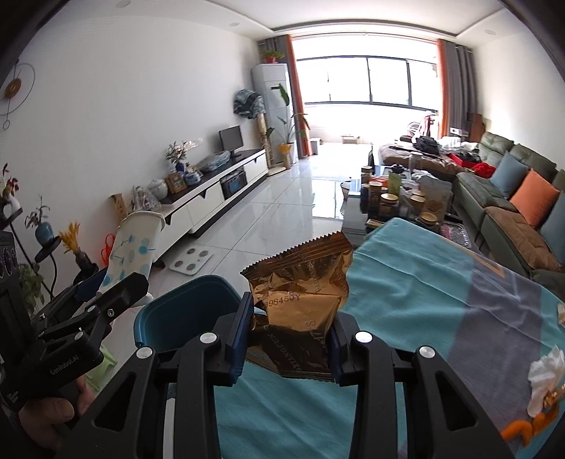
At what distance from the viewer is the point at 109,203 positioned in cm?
128.0

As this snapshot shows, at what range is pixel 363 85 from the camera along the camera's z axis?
3.622 m

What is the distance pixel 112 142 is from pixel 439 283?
204.4 cm

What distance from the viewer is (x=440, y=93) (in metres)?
2.134

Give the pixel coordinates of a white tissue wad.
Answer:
(545, 371)

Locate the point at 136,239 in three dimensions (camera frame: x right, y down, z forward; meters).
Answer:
(-0.123, -0.005, 0.151)

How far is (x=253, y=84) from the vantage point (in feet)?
9.105

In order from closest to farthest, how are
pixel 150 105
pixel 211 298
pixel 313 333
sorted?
pixel 313 333 → pixel 211 298 → pixel 150 105

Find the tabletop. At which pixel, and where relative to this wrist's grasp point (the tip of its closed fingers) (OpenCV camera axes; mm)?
(423,282), offset (189, 15, 121)

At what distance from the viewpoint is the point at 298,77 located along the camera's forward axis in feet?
9.328

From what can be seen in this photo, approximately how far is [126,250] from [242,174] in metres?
2.380

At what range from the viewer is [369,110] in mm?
3906

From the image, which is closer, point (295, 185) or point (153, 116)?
point (153, 116)

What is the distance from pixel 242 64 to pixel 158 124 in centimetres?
197.7

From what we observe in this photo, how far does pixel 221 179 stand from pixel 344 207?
1.245 meters

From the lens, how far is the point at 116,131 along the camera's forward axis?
1.179m

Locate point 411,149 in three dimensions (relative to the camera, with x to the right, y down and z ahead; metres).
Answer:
(1.569, -1.173, 2.139)

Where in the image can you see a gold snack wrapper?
[299,289]

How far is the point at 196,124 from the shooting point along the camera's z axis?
6.618 feet
